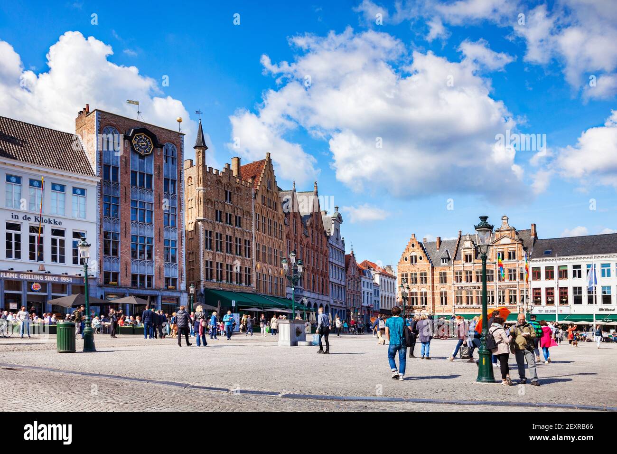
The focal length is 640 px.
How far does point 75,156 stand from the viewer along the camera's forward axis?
44719 mm

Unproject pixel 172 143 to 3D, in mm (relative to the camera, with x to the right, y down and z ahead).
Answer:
(-10915, -6686, 51469)

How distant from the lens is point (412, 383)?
1250 cm

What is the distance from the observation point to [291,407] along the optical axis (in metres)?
9.07

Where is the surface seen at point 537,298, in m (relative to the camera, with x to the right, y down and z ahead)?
(27.51, 8.56, 76.88)

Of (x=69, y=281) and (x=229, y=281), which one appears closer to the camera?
(x=69, y=281)

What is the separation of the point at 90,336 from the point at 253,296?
37.7m

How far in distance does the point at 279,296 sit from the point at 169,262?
18.1 meters

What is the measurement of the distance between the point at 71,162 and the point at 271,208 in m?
25.1

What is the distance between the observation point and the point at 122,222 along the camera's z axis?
46.8m

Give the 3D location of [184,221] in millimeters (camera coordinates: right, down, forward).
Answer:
(-10196, -489, 52875)

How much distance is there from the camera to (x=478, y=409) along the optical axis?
9250mm

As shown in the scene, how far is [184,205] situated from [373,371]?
40.1m

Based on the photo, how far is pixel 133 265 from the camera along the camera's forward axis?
47.3m

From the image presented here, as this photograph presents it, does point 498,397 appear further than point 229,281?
No

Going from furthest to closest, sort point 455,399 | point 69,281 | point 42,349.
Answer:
1. point 69,281
2. point 42,349
3. point 455,399

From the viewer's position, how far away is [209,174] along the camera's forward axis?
55.1 meters

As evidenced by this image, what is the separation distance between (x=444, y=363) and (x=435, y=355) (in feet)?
12.3

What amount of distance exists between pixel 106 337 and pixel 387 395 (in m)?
26.8

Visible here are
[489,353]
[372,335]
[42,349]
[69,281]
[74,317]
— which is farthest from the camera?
[372,335]

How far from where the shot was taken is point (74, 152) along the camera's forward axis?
45062 mm

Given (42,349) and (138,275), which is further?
(138,275)
